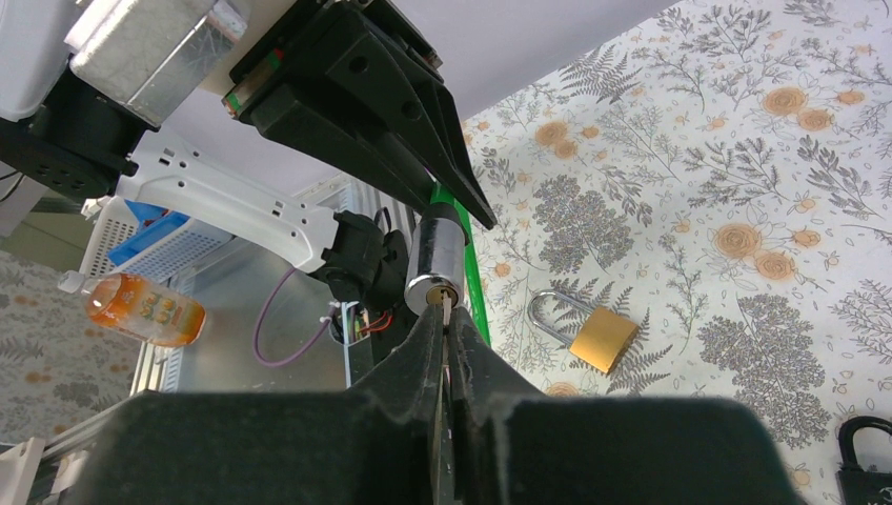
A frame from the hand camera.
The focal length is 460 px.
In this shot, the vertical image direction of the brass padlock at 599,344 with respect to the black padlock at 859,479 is up.
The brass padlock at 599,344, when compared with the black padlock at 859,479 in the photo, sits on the left.
